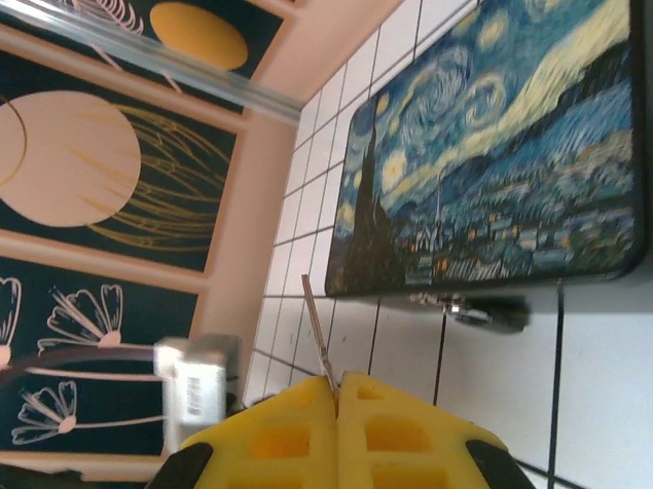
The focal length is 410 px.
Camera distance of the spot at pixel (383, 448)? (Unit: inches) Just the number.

2.8

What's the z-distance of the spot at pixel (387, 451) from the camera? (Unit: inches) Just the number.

2.8

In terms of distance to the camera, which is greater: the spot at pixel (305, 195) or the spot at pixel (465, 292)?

spot at pixel (305, 195)

